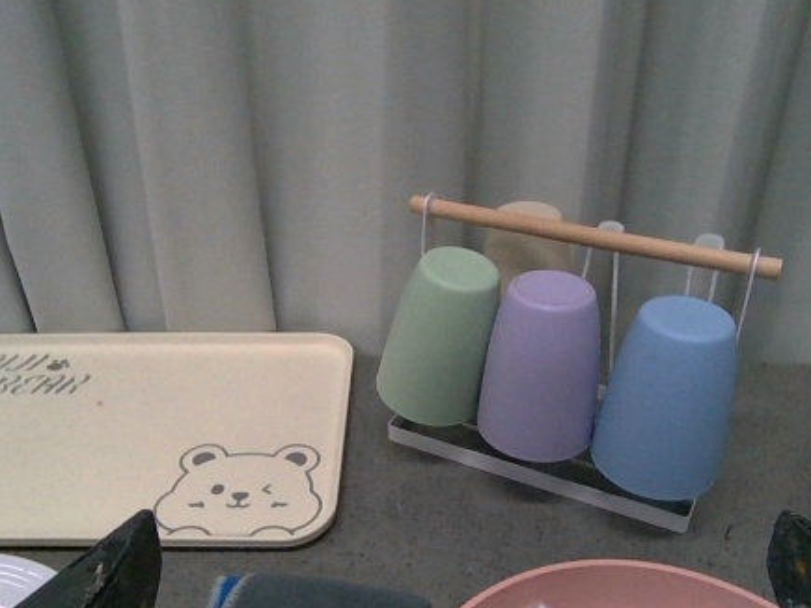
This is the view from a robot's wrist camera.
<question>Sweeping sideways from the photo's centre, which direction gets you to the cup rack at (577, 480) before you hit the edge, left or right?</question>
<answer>Right.</answer>
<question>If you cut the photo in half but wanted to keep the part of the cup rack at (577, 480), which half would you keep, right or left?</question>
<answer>Right.</answer>
